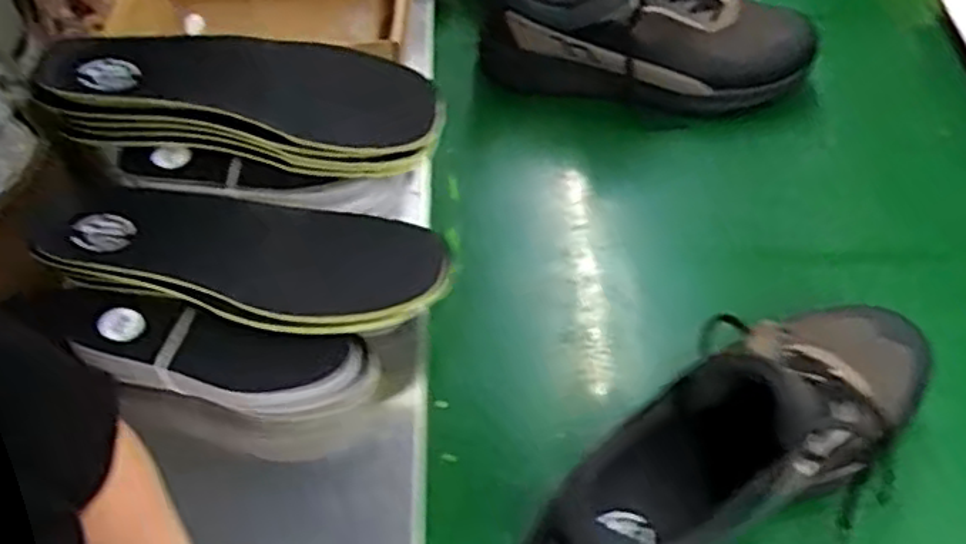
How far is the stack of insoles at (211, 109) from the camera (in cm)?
64.4
